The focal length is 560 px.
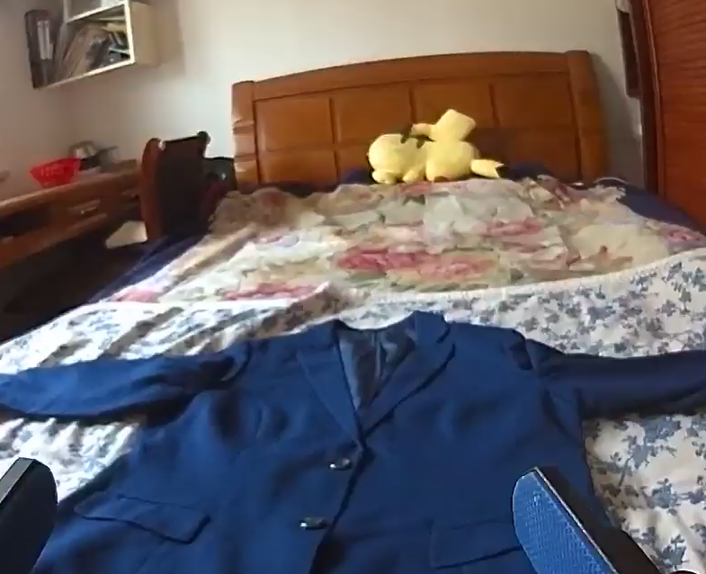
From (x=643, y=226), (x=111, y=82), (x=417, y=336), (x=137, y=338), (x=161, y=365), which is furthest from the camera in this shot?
(x=111, y=82)

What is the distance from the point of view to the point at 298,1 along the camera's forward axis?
2079mm

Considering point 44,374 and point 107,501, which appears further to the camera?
point 44,374

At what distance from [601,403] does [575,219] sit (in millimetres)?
995

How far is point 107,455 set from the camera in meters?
0.549

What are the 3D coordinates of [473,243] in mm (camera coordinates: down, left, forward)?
(-109, -301, 1357)

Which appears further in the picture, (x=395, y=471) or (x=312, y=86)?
(x=312, y=86)

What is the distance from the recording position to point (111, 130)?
7.725 feet

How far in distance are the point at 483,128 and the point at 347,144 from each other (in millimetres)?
530

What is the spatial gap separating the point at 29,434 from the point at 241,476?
0.316 m

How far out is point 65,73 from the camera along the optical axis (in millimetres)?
2087

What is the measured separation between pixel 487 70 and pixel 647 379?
1.732m

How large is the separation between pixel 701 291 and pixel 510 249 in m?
0.528

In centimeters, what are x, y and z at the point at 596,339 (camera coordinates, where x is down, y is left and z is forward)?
(7.0, -34.1, 71.6)

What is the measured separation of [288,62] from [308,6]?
10.09 inches

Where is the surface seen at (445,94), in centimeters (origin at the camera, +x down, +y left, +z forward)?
(-73.9, -36.9, 202.7)

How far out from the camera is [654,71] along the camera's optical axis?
5.037 feet

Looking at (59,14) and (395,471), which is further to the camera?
(59,14)

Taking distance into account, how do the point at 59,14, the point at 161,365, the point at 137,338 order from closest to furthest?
the point at 161,365 → the point at 137,338 → the point at 59,14

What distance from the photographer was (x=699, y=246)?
893 millimetres

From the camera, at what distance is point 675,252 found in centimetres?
89.9

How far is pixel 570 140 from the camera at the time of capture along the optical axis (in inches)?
77.48

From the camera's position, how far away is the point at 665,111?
152.5cm
